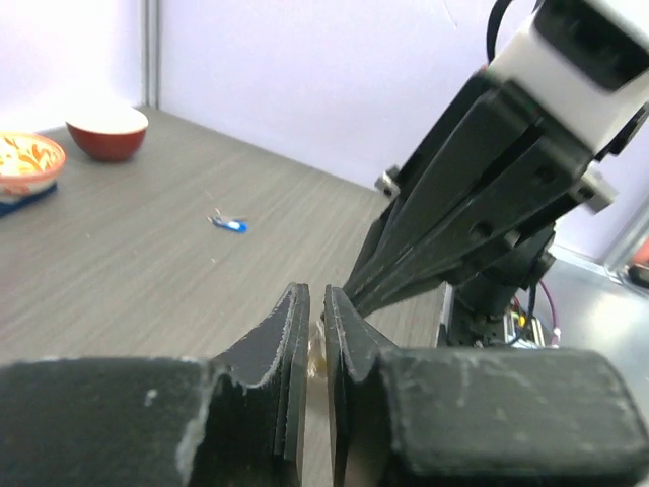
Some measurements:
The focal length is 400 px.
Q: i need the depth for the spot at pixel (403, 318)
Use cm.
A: 49.1 cm
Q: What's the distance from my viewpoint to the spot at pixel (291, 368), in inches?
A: 3.3 in
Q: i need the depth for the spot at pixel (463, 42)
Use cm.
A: 64.4 cm
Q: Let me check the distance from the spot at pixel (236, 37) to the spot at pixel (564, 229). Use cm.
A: 72.0 cm
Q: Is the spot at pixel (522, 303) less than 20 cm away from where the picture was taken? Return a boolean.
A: false
